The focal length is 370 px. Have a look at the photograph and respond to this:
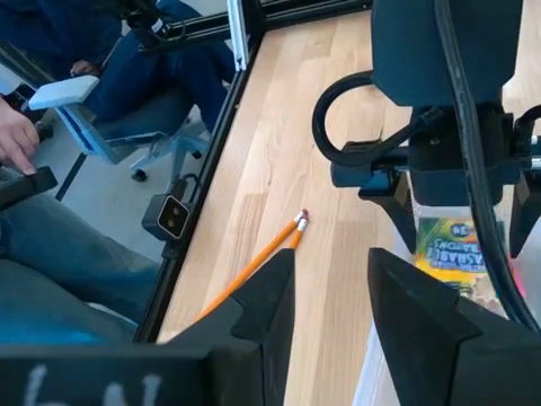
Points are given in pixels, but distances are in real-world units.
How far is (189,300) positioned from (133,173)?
56.02 inches

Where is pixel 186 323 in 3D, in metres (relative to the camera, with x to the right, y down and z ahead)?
(-0.091, 0.132, 0.409)

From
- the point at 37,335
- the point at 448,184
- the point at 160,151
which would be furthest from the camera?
the point at 160,151

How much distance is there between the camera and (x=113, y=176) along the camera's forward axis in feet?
5.90

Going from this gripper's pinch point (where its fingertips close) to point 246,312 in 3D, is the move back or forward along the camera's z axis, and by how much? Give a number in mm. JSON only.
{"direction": "back", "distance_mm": 42}

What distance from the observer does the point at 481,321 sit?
0.199ft

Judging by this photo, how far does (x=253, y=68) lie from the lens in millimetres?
628

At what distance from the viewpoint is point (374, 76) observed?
16.5 cm

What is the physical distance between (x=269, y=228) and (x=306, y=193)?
61 millimetres

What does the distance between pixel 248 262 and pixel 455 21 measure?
1.076 feet

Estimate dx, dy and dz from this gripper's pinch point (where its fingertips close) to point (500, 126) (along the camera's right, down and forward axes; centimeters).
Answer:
(10.3, -5.8, 7.4)

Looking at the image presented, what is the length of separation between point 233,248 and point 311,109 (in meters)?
0.23

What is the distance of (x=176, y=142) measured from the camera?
151.3 centimetres

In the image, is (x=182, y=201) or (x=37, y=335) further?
(x=37, y=335)

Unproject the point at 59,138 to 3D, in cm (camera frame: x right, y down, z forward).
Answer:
(-121.8, -37.5, 219.0)

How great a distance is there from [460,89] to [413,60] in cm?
2.5

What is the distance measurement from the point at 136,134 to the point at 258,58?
763 mm

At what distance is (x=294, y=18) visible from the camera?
648mm

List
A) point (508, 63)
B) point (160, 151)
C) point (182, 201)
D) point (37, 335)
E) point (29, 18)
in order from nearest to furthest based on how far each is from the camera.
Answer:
point (508, 63)
point (182, 201)
point (37, 335)
point (29, 18)
point (160, 151)

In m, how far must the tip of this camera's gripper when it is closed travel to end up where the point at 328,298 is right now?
0.27

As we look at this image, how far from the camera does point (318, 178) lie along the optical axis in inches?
17.60

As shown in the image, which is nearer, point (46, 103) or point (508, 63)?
point (508, 63)

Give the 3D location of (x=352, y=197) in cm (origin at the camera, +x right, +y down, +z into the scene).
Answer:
(9.4, -0.6, 41.4)

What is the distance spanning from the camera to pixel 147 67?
1.18 metres

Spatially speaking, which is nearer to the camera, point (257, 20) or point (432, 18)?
point (432, 18)

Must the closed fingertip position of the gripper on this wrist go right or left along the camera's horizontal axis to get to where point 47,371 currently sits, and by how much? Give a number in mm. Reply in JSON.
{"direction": "left", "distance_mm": 40}

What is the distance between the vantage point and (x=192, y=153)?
1.55 metres
